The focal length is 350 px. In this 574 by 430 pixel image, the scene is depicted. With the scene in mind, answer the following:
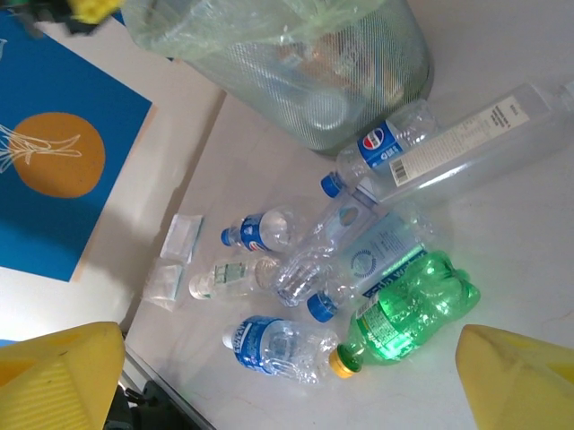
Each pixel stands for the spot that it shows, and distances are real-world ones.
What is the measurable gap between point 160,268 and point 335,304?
45.4 cm

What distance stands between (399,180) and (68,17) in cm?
32.4

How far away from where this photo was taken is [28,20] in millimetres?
262

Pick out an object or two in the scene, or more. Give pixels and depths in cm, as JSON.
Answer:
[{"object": "plastic bottles", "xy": [269, 228], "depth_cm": 47.2}]

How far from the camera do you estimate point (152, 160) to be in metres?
0.786

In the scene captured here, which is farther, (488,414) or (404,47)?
(404,47)

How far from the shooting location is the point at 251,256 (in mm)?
478

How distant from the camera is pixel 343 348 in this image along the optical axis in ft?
1.190

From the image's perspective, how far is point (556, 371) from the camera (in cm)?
6.9

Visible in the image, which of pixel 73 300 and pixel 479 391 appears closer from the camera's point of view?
pixel 479 391

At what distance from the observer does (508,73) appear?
38.7 centimetres

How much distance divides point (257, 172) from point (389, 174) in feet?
1.000

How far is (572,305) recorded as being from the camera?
0.277m

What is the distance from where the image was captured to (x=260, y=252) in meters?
0.486

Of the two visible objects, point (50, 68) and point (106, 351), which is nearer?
point (106, 351)

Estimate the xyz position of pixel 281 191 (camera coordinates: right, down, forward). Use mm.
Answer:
(-7, -38, 567)

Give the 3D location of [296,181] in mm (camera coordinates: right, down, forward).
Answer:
(17, -53, 553)

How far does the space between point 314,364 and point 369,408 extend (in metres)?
0.068
